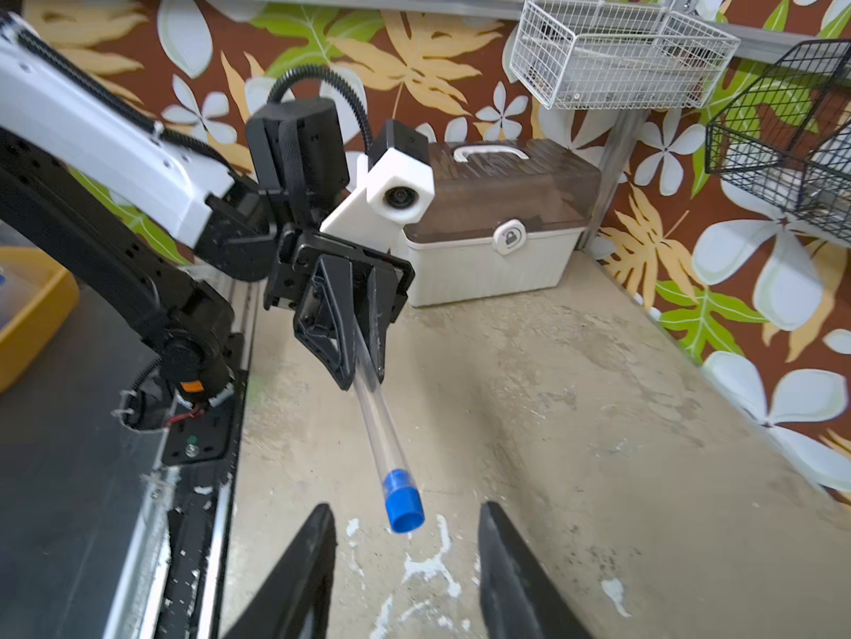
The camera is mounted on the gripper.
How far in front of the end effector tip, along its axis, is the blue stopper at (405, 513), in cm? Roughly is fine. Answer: The blue stopper at (405, 513) is 3 cm ahead.
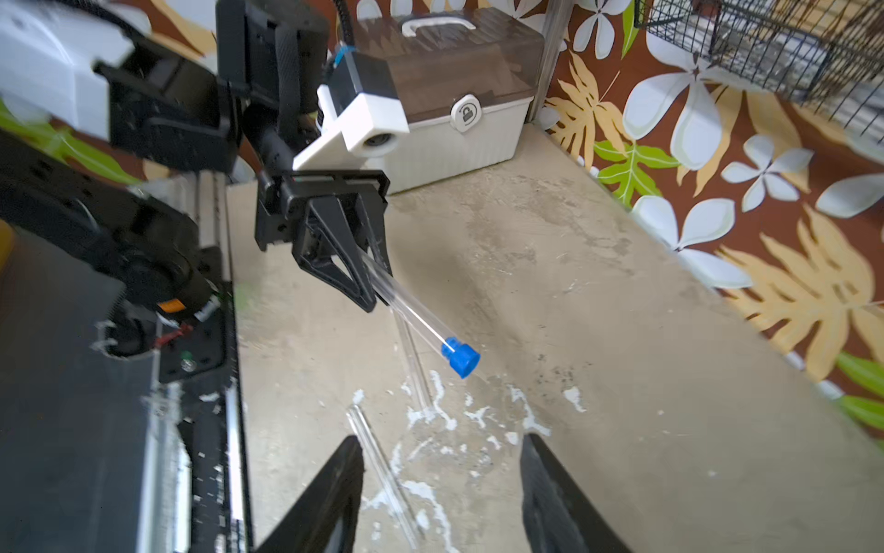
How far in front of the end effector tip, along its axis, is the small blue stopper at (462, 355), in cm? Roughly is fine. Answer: The small blue stopper at (462, 355) is 7 cm ahead.
